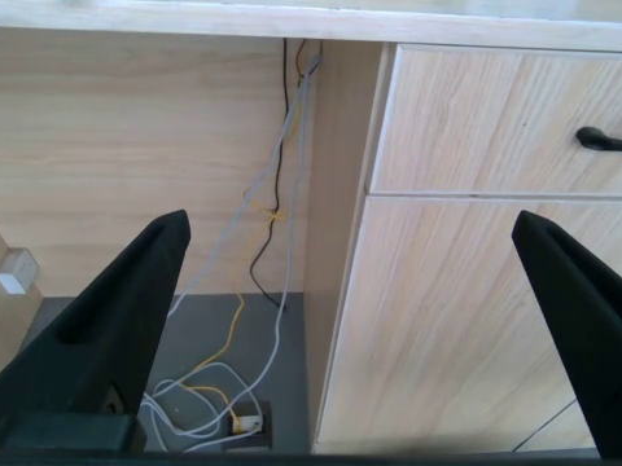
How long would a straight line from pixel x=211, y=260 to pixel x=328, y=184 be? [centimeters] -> 61.5
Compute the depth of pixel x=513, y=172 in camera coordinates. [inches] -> 14.4
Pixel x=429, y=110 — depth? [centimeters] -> 31.6
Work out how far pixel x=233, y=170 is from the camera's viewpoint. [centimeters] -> 89.3
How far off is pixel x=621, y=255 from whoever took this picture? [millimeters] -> 473
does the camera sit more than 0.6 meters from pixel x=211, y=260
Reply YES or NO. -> YES.
